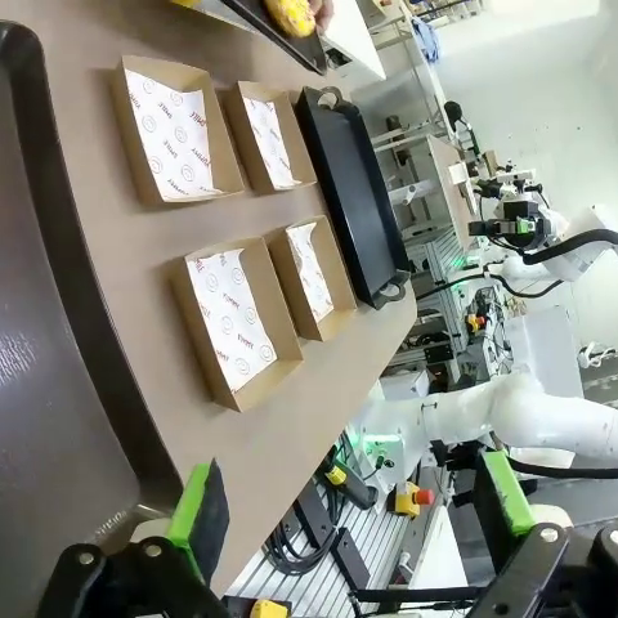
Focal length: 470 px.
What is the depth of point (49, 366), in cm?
25.9
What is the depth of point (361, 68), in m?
1.275
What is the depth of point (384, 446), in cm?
96.2
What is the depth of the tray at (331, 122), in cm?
88.9
